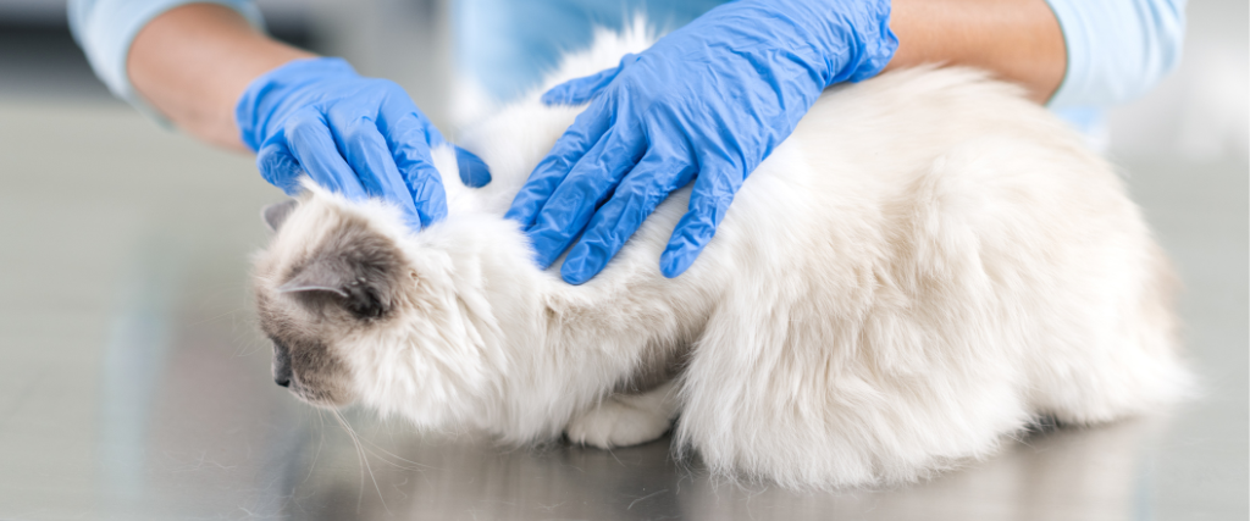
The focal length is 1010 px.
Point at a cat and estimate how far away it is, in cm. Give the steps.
Pixel: (779, 312)
Edge pixels: (261, 312), (1168, 275)
Span in the image = √((1168 − 261)² + (312 − 275)²) = 908 px
Actual span ≈ 40.3 cm
Depth = focal length × actual span ÷ span in the image = 1010 × 40.3 ÷ 908 = 44.8 cm
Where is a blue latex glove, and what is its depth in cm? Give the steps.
Pixel: (348, 138)
Edge pixels: (243, 95), (480, 186)
Span in the image = √((480 − 243)² + (186 − 95)²) = 254 px
Actual span ≈ 12.5 cm
Depth = focal length × actual span ÷ span in the image = 1010 × 12.5 ÷ 254 = 49.7 cm
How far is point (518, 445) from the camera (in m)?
0.487
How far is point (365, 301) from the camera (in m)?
0.428
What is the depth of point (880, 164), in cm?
45.7
